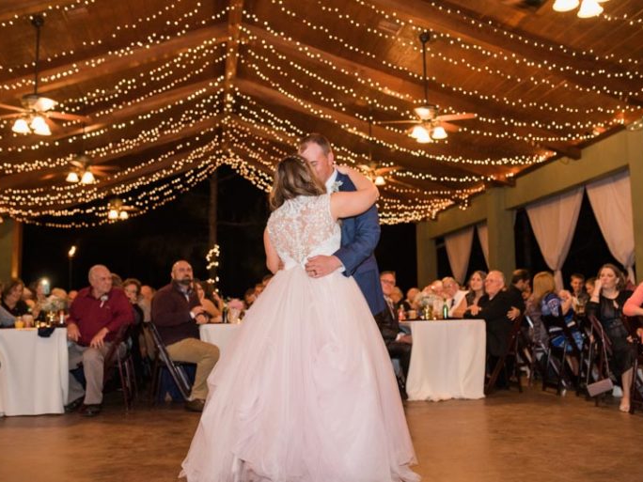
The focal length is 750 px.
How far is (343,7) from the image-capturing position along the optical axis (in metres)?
7.98

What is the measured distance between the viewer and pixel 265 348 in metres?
2.93

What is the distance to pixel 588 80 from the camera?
813 cm

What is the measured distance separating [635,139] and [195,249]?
12479 mm

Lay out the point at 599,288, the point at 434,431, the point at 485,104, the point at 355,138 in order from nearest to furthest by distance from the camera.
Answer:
the point at 434,431
the point at 599,288
the point at 485,104
the point at 355,138

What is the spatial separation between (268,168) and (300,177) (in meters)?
13.7

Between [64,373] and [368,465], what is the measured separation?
3.94 meters

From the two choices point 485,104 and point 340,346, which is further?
point 485,104

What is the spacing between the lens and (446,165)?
13.1 meters

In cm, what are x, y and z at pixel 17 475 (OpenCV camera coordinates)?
(-145, 112, 355)

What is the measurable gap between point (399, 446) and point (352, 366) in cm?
39

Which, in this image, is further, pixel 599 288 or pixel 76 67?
pixel 76 67

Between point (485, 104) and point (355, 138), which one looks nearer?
point (485, 104)

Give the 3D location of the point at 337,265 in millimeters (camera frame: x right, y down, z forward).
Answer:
(66, 98, 2998)

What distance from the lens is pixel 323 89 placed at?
1065 centimetres

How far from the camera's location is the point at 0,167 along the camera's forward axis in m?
11.8

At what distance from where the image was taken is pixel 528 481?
3.28 meters

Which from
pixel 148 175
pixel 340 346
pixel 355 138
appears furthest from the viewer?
pixel 148 175

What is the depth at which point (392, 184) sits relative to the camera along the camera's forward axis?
15074 mm

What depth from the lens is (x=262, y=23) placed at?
29.4 ft

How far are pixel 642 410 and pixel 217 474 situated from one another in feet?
13.1

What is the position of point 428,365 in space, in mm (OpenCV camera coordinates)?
(937, 1090, 6596)

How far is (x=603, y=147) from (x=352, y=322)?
332 inches
